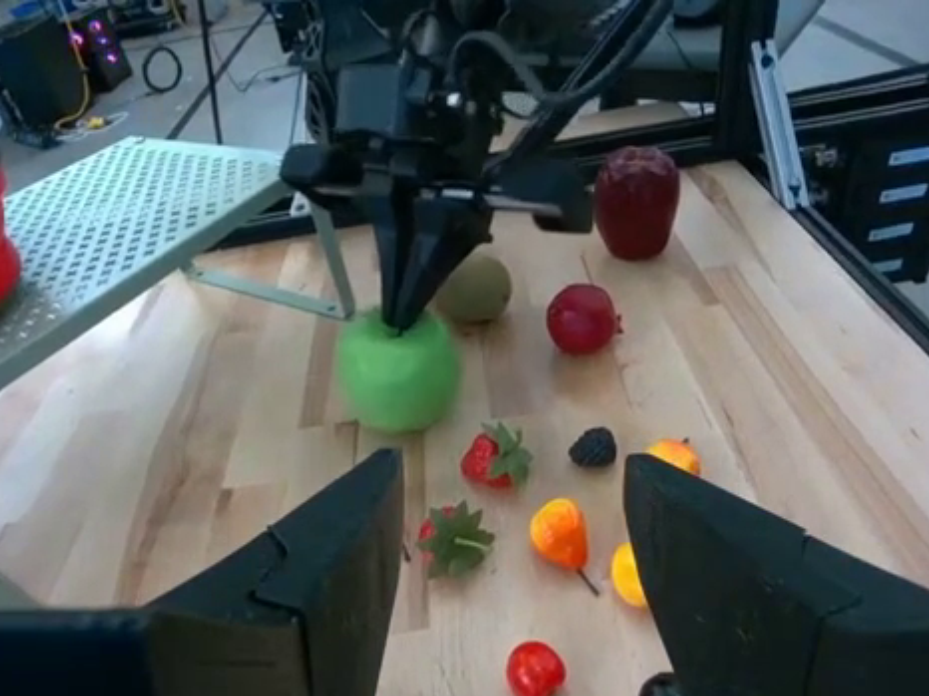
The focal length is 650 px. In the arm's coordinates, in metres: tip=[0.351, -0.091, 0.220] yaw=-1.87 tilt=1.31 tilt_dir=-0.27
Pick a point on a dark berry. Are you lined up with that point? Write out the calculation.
Dark berry: at (591, 449)
Where the gripper would land, going straight down: below the image
Offset right in the image ≈ 0.046 m
Offset up in the image ≈ 0.191 m
Image right, in the arm's axes = (cos(yaw), sin(yaw)) = (cos(-1.87), sin(-1.87)) = (-0.295, -0.956)
Image up, in the arm's axes = (-sin(yaw), cos(yaw)) = (0.956, -0.295)
Move = offset right × image right + offset up × image up = 0.046 × (-0.295, -0.956) + 0.191 × (0.956, -0.295) = (0.169, -0.100) m
Target = tip + move = (0.351, -0.091) + (0.169, -0.100) = (0.520, -0.191) m
Length of the move = √(0.169² + (-0.100)²) = 0.196 m
Lined up (within 0.02 m)? 0.196 ≥ 0.02, so no
